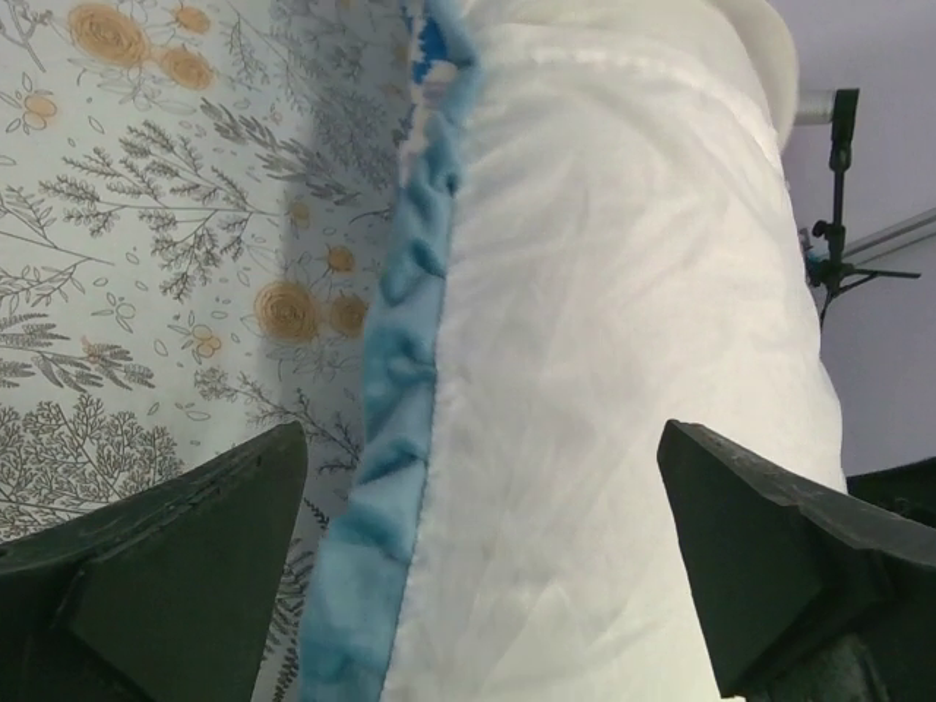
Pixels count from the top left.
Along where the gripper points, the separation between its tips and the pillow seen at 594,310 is 122 millimetres.
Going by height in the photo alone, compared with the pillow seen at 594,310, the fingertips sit lower.
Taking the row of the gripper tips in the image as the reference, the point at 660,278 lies above it.
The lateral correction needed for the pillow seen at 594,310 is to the right.
